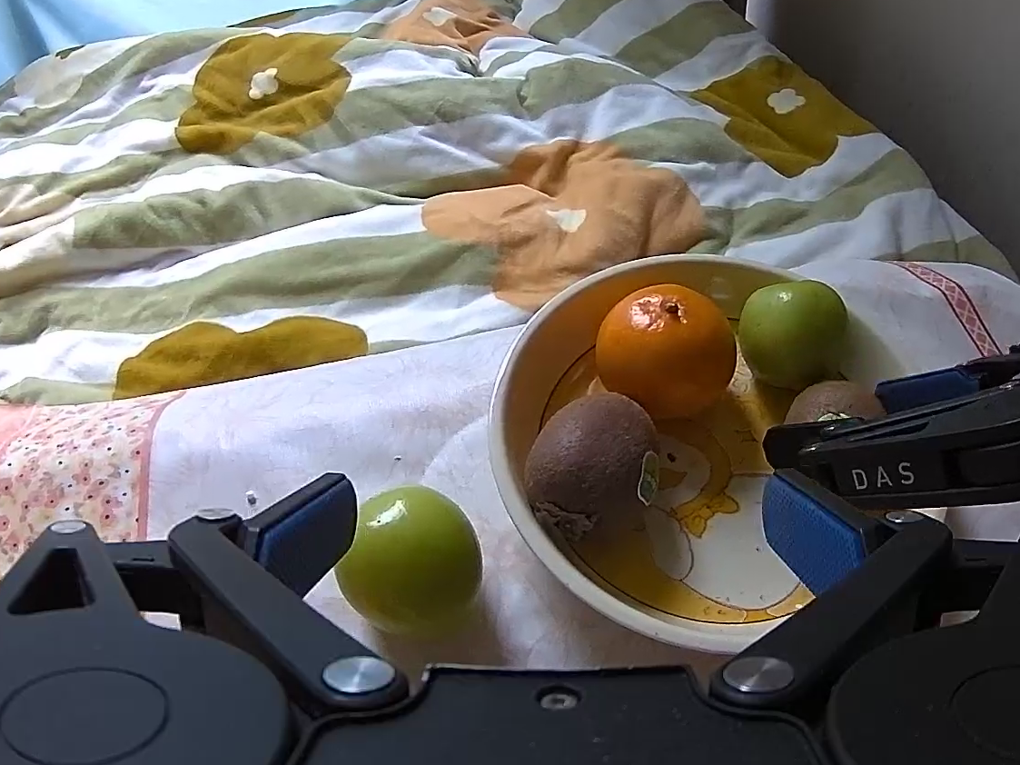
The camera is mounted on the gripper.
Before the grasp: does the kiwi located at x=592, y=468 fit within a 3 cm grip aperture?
No.
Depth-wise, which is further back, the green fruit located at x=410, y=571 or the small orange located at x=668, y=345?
The small orange.
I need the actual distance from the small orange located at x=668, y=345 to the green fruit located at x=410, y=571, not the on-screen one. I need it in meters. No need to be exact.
Around 0.14 m.
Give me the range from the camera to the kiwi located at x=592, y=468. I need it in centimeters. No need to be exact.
Around 25 cm.
